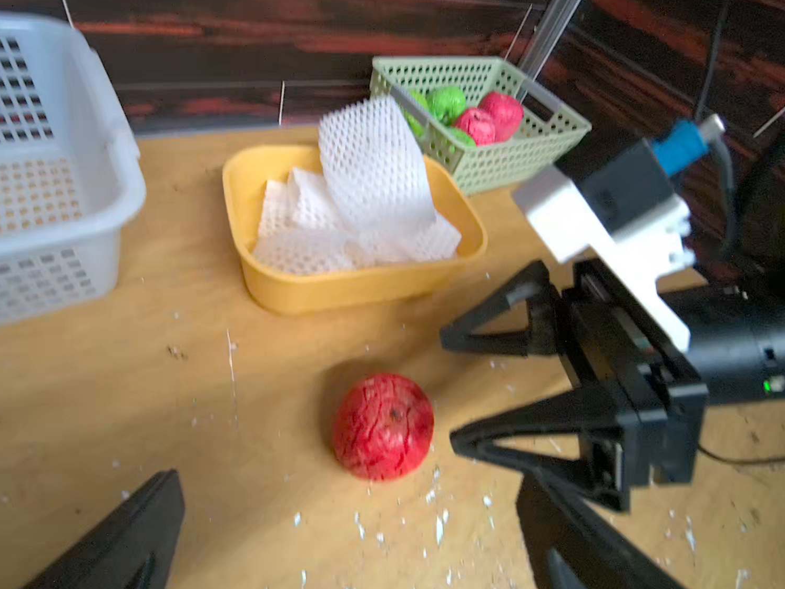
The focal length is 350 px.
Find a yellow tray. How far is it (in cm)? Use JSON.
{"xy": [318, 292], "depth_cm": 30.0}
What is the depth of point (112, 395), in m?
0.25
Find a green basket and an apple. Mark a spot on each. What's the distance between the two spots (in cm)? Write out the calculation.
Green basket: pixel (509, 159), depth ≈ 47.9 cm
Apple: pixel (383, 427), depth ≈ 22.6 cm
Difference in the image plane ≈ 31.6 cm
Depth difference = 47.9 - 22.6 = 25.3 cm
Straight-line distance = √(difference in the image plane² + depth difference²) = √(31.6² + 25.3²) = 40.5 cm
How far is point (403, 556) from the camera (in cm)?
23.6
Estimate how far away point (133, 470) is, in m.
0.23
